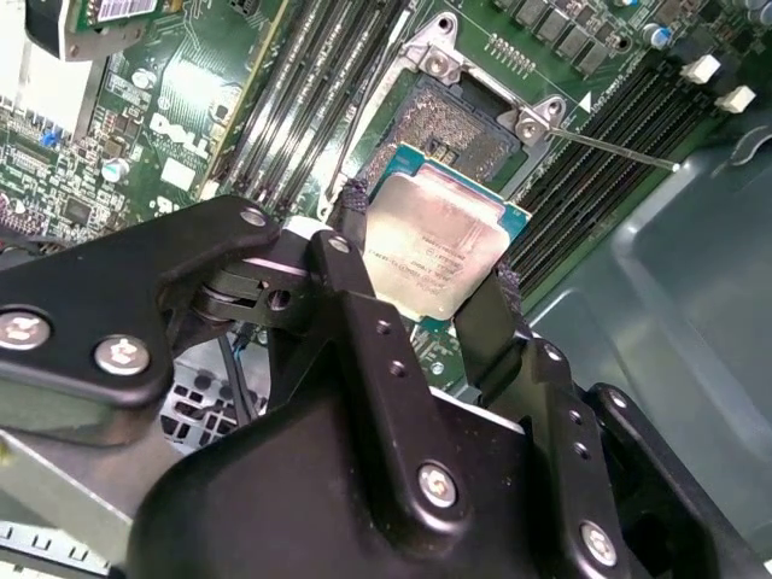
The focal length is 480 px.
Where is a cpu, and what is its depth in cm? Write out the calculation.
Location: (442, 249)
Endpoints: (368, 206), (486, 274)
Apparent size = √((486 − 368)² + (274 − 206)²) = 136 px
Real size ≈ 4.2 cm
Distance = focal length × real size / apparent size = 480 × 4.2 / 136 = 14.8 cm
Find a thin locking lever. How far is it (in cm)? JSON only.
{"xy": [614, 147], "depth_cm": 20.2}
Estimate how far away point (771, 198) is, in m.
0.167
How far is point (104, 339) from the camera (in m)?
0.061
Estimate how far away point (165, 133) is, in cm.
20.8
